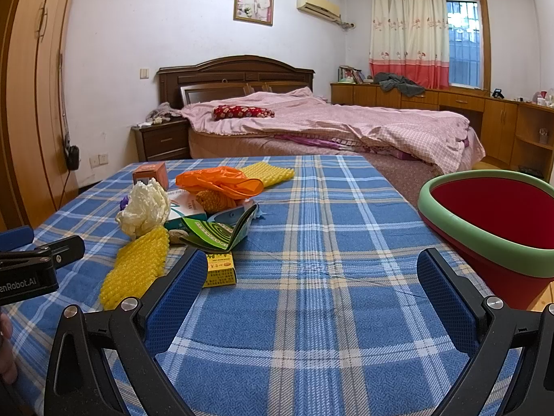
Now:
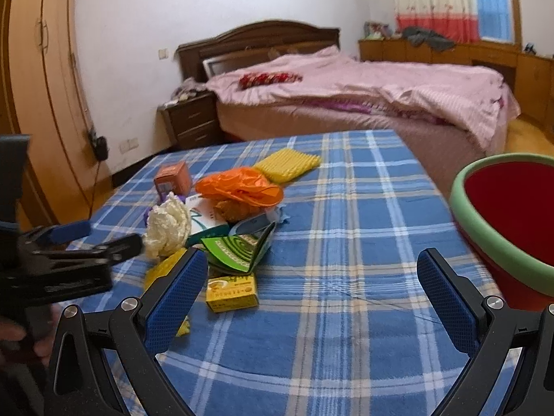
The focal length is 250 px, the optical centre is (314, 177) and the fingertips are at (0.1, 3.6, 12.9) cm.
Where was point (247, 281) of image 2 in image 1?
[225, 257]
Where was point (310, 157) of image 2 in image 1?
[284, 170]
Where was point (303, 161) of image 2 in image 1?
[278, 172]
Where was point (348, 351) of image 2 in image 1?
[332, 323]
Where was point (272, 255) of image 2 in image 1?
[249, 243]
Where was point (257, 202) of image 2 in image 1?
[237, 192]
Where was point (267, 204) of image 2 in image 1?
[247, 195]
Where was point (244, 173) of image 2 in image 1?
[225, 170]
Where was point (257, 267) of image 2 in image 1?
[234, 250]
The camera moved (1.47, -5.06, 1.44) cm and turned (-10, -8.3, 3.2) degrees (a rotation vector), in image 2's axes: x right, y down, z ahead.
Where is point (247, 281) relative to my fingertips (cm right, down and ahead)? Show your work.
Same point in image 1: (225, 257)
Lens distortion: noticeable, but triangulation still works here
With the camera's turn undone = (225, 257) rotated by (10, 8.3, -3.2) degrees = (270, 212)
Parallax in y = 212 - 281 = -69 px
Pixels from centre = 212 - 177 = 35 px
Depth = (focal length * move down - pixels from centre * move ahead) / parallax = (250 * (-5.06) - 35 * 1.44) / (-69) = (-1265 - 50.4) / (-69) = -1315.4 / (-69) = 19.1 cm
Right of the camera ~ -5.6 cm
Down from the camera ~ 8.6 cm
From the fingertips = (right, down, depth) - fingertips = (-5.6, 8.6, 19.1) - (0.1, 3.6, 12.9) = (-5.7, 5.0, 6.2) cm
Between the fingers? no
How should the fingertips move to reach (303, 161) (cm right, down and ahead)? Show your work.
Same point in image 1: (278, 172)
Lens distortion: small
With the camera's turn undone = (278, 172) rotated by (10, 8.3, -3.2) degrees = (313, 129)
Parallax in y = 129 - 161 = -32 px
Pixels from centre = 129 - 177 = -48 px
Depth = (focal length * move down - pixels from centre * move ahead) / parallax = (250 * (-5.06) - (-48) * 1.44) / (-32) = (-1265 - (-69.12)) / (-32) = -1195.88 / (-32) = 37.4 cm
Right of the camera = (x - centre x) * depth / focal length = (303 - 314) * 37.4 / 250 = -1.6 cm
Down from the camera = (y - centre y) * depth / focal length = (161 - 177) * 37.4 / 250 = -2.4 cm
From the fingertips = (right, down, depth) - fingertips = (-1.6, -2.4, 37.4) - (0.1, 3.6, 12.9) = (-1.7, -6.0, 24.5) cm
Between the fingers? no
